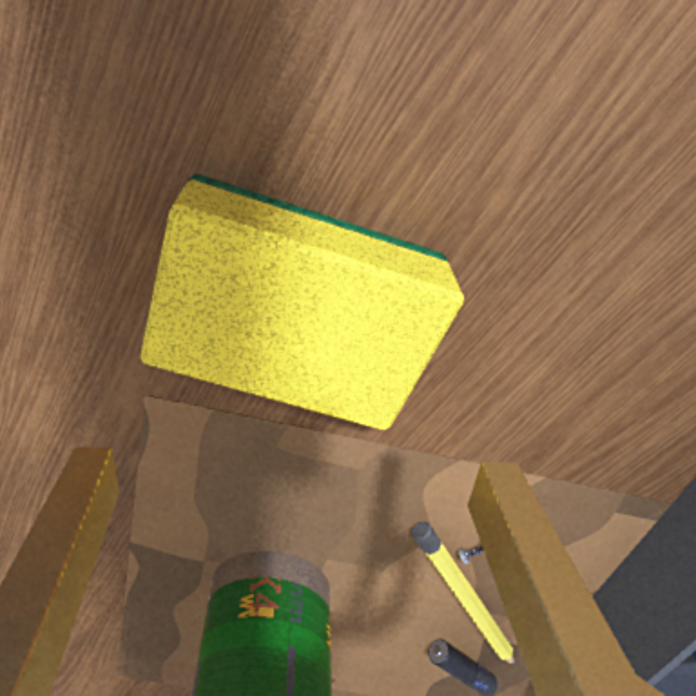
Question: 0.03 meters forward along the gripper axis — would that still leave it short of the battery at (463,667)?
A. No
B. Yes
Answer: B

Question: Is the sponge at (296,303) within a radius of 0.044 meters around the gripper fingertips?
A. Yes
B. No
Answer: B

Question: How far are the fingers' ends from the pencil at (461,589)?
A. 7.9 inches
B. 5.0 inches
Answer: A

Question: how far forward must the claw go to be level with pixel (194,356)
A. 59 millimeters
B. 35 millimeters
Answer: A

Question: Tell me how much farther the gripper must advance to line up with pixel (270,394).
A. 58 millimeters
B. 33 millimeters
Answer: A

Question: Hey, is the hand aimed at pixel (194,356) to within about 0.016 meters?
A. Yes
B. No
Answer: B

